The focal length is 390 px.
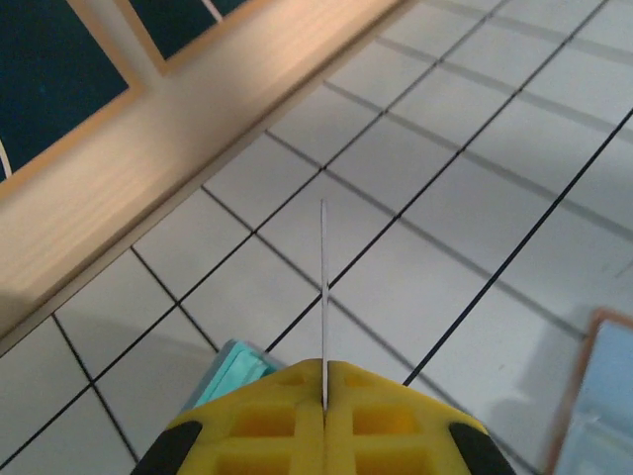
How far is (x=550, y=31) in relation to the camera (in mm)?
451

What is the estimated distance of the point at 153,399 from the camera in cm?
32.8

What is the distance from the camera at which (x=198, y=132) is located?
0.446 metres

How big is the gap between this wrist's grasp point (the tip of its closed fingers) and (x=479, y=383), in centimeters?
23.5

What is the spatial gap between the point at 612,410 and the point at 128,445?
355 mm

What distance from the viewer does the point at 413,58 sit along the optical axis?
475mm

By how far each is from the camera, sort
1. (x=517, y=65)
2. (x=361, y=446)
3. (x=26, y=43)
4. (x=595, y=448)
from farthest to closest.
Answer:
1. (x=517, y=65)
2. (x=26, y=43)
3. (x=595, y=448)
4. (x=361, y=446)

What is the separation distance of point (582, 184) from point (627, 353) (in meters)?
0.151

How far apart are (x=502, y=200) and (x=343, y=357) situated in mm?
201

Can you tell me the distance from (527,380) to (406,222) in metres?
0.160

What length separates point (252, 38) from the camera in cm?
43.1

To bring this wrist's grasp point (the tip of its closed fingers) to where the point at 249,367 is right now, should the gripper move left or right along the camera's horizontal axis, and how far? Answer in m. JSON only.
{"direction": "left", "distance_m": 0.045}

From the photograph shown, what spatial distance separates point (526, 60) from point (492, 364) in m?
0.345

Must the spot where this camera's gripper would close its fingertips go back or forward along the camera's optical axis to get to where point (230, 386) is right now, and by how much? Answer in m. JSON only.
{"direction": "forward", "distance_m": 0.159}

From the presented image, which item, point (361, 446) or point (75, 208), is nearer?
point (361, 446)

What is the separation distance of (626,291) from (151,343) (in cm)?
39.4

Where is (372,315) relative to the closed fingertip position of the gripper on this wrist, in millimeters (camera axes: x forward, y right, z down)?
(233, 47, 29)

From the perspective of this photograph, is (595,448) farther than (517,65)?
No

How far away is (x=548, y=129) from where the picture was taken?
1.257 feet

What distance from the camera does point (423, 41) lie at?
48.8 centimetres

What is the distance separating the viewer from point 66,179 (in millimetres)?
374

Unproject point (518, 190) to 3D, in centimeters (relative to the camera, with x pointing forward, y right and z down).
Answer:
(35.6, 18.7, -4.5)

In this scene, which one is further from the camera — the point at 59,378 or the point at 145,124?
the point at 145,124

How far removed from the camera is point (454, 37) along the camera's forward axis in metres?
0.480

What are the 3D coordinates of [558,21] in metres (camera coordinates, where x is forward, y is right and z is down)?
(0.456, 0.287, -0.257)

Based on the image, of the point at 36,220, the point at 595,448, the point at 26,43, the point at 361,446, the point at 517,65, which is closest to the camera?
the point at 361,446

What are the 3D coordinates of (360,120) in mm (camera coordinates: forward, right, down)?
(441, 52, -135)
